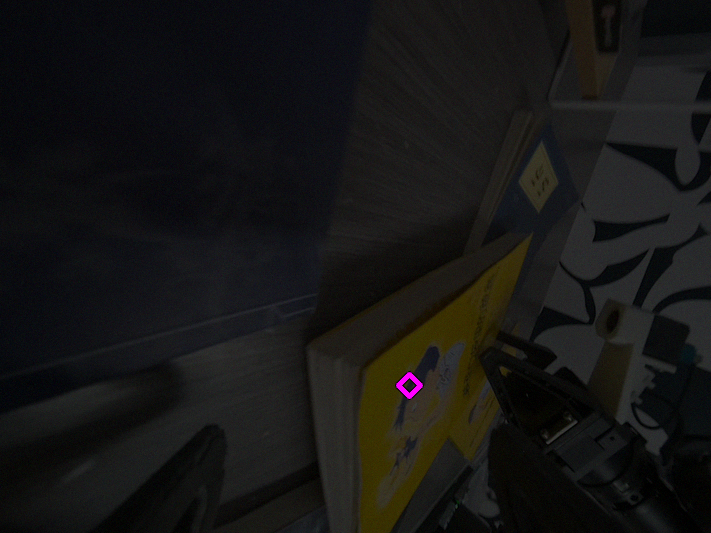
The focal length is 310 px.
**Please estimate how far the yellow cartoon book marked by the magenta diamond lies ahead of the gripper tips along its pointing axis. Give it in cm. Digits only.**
5.4

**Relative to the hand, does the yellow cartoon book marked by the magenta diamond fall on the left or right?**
right

